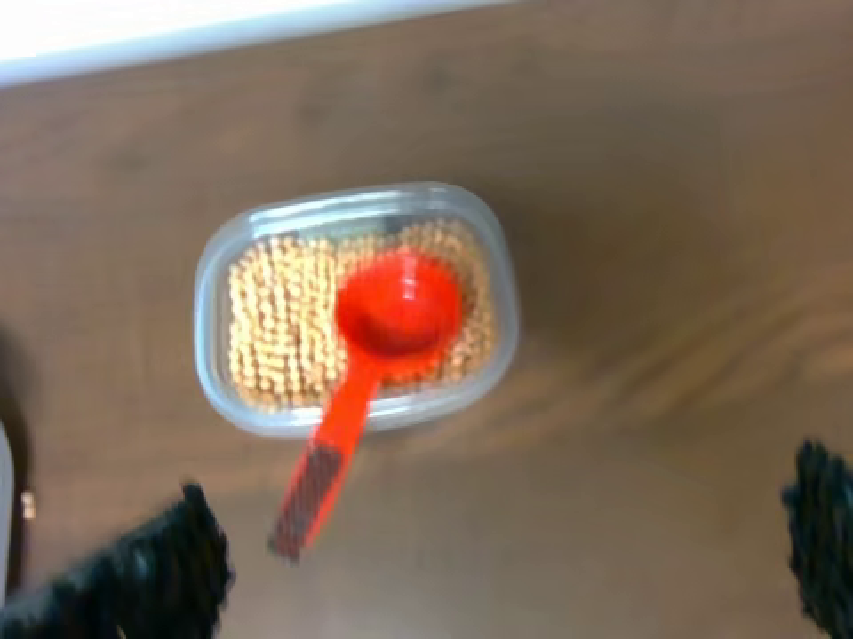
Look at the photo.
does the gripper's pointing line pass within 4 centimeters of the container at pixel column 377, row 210 no
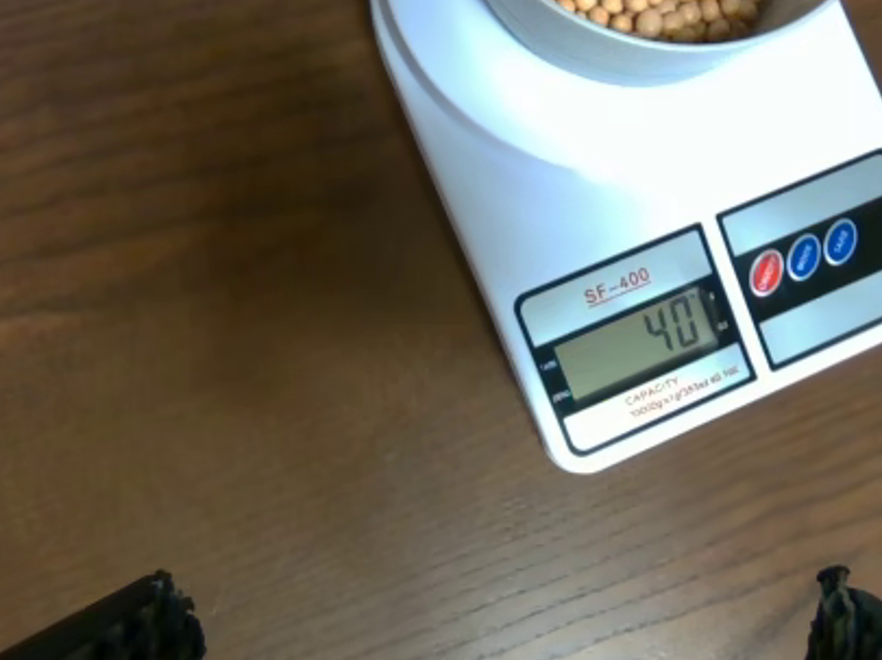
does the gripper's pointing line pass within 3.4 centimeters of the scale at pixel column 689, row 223 no
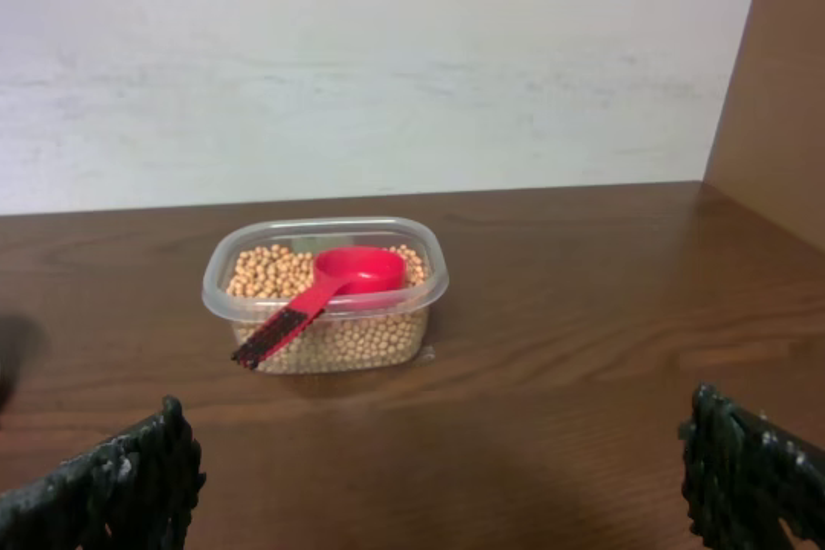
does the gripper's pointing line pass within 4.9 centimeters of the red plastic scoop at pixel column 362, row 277 no
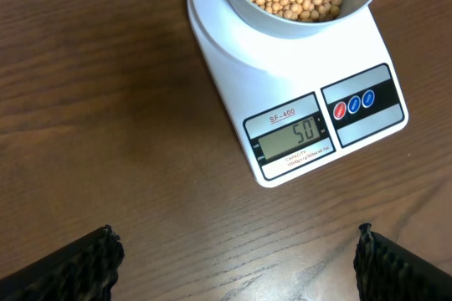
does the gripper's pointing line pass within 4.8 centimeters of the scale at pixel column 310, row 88 no
